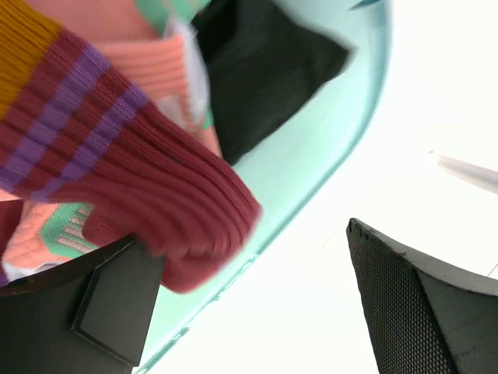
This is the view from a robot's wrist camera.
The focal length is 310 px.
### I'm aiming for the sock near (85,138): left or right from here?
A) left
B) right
A) left

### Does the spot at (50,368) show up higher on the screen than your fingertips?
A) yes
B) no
B) no

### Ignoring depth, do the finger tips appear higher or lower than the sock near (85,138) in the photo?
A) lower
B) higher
A) lower

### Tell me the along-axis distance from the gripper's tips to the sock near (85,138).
0.6 inches

